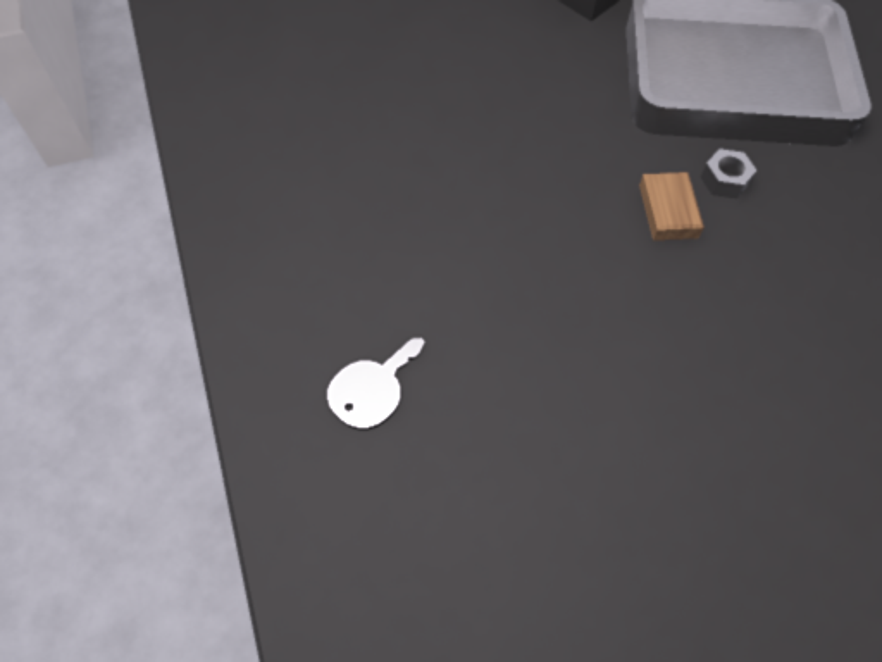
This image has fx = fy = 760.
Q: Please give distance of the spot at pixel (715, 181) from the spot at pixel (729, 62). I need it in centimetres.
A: 8.6
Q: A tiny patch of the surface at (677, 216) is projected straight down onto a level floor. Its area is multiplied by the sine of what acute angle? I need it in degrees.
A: 89
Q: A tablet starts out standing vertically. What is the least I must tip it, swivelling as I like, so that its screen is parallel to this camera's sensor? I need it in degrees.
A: 60
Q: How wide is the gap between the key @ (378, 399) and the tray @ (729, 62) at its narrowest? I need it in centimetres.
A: 15.8
